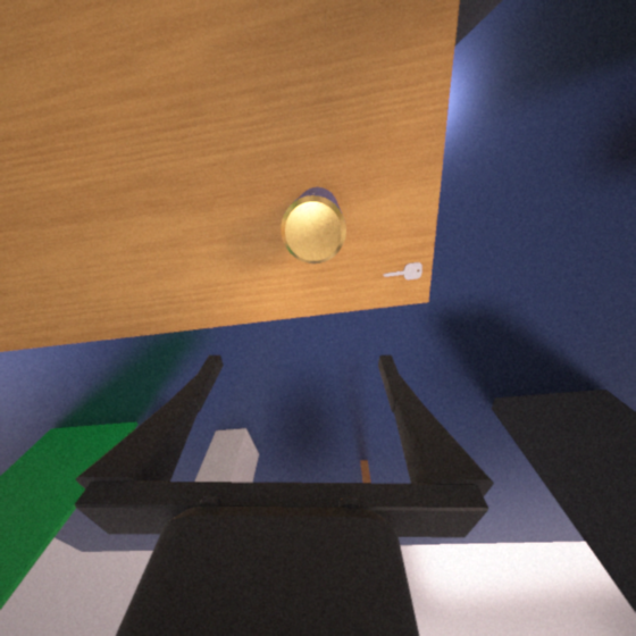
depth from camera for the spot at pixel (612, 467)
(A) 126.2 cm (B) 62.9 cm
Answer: (A)
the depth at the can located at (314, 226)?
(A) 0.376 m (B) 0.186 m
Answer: (B)
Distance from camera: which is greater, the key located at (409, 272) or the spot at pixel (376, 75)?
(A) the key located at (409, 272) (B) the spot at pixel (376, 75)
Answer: (A)
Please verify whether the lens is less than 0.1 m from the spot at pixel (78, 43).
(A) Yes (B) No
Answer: (B)
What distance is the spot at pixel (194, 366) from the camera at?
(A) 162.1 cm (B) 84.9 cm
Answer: (A)
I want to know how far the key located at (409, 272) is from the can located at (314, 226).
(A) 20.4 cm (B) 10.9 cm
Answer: (A)
